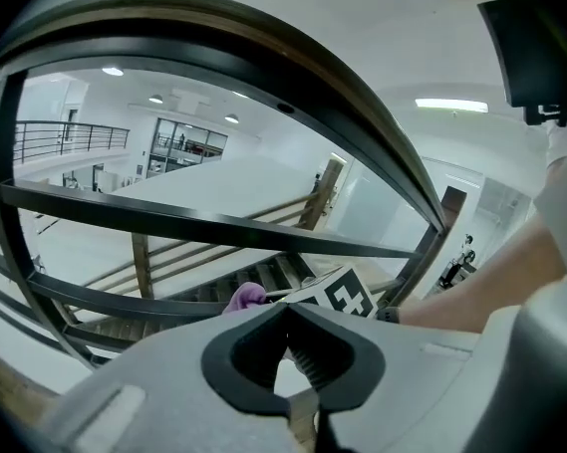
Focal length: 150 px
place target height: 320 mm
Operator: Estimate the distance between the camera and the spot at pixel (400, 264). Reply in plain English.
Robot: The distance from the camera to the spot at pixel (400, 264) is 231 cm.
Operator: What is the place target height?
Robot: 320 mm
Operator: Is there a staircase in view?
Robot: Yes, below the railing.
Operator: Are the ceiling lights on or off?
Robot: The ceiling lights are on.
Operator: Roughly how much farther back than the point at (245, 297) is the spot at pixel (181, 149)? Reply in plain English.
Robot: The spot at pixel (181, 149) sits deeper in the scene than the point at (245, 297), by 541 cm.
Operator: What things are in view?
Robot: Railing, stairs, gripper, arm, ceiling lights, black-and-white marker
